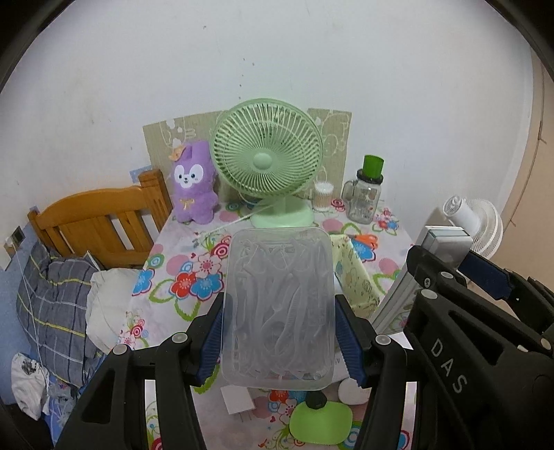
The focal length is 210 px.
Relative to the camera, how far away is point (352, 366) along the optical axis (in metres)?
0.070

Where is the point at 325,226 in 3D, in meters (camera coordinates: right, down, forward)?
(0.121, -0.041, 0.554)

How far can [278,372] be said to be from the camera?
0.094 meters

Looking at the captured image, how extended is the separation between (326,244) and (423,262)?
6.1 centimetres

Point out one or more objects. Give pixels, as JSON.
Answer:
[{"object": "clear lidded box", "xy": [279, 305]}]

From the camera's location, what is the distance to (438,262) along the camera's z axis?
0.300 ft

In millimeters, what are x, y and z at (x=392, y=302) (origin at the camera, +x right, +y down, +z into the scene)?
(88, 47, 145)

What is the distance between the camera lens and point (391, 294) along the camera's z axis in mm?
146

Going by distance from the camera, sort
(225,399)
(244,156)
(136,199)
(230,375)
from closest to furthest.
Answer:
(230,375) → (225,399) → (244,156) → (136,199)

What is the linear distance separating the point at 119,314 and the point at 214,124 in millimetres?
553

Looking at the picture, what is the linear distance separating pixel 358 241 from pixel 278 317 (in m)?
0.455

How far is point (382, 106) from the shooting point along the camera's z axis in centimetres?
46.5

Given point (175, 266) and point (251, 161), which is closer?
point (251, 161)

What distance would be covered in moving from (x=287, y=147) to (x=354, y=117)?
0.312 meters

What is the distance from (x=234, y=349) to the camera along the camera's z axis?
0.101 m

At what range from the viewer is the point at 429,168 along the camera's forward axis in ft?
1.960

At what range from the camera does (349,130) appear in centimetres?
52.3

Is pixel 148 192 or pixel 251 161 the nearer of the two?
pixel 251 161
